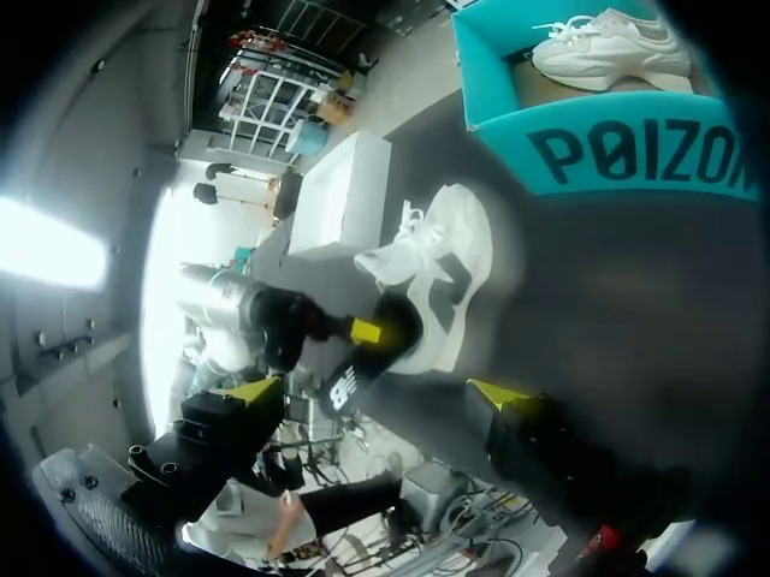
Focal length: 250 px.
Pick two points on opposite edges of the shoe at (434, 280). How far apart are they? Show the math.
Physical span ≈ 22.6 cm
Opposite edges: (410, 206), (458, 354)
Apparent span = sqrt((458 - 410)^2 + (354 - 206)^2) = 156 px
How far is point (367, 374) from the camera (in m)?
0.325
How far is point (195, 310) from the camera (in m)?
0.353
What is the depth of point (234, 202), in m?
3.940
